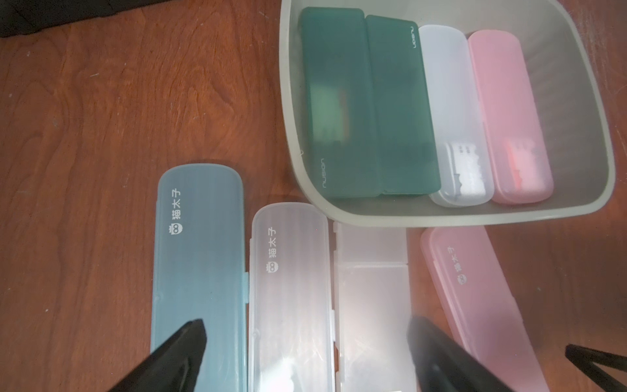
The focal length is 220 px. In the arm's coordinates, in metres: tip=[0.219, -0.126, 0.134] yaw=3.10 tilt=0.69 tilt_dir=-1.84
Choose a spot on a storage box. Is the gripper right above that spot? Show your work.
Storage box: at (569, 106)
Going straight down, the gripper lands at: (287, 283)
Gap right in the image ~ 0.329 m
Gap up in the image ~ 0.183 m
Image right, in the arm's axes = (cos(yaw), sin(yaw)) = (cos(3.10), sin(3.10)) = (-0.999, 0.042)
Image up, in the arm's axes = (-sin(yaw), cos(yaw)) = (-0.042, -0.999)
Move = gap right * image right + gap up * image up = 0.329 * (-0.999, 0.042) + 0.183 * (-0.042, -0.999) = (-0.336, -0.169) m
New position = tip + move = (0.219, -0.126) + (-0.336, -0.169) = (-0.117, -0.295) m
Length of the move = sqrt((-0.336)**2 + (-0.169)**2) = 0.376 m
Lined up (within 0.02 m)? 0.376 >= 0.02, so no
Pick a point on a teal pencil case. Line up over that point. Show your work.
Teal pencil case: at (201, 278)
Going straight down, the gripper lands at: (287, 283)
Gap right in the image ~ -0.076 m
Gap up in the image ~ 0.007 m
Image right, in the arm's axes = (cos(yaw), sin(yaw)) = (cos(3.10), sin(3.10)) = (-0.999, 0.042)
Image up, in the arm's axes = (-sin(yaw), cos(yaw)) = (-0.042, -0.999)
Move = gap right * image right + gap up * image up = -0.076 * (-0.999, 0.042) + 0.007 * (-0.042, -0.999) = (0.076, -0.010) m
New position = tip + move = (0.219, -0.126) + (0.076, -0.010) = (0.295, -0.136) m
Length of the move = sqrt(0.076**2 + (-0.010)**2) = 0.077 m
Lined up before the move (within 0.02 m)? 0.077 >= 0.02, so no
